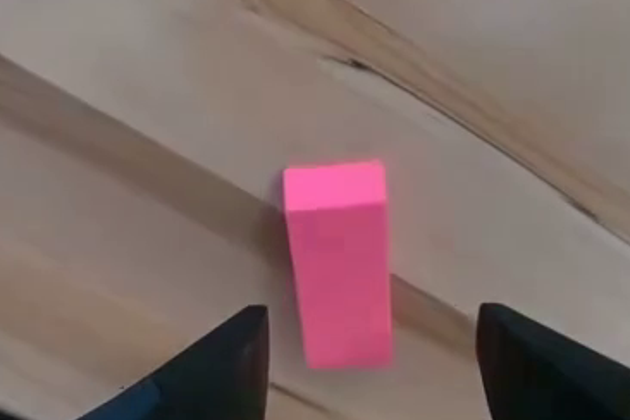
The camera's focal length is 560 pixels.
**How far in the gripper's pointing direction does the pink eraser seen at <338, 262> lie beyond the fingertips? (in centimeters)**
~1.3 cm

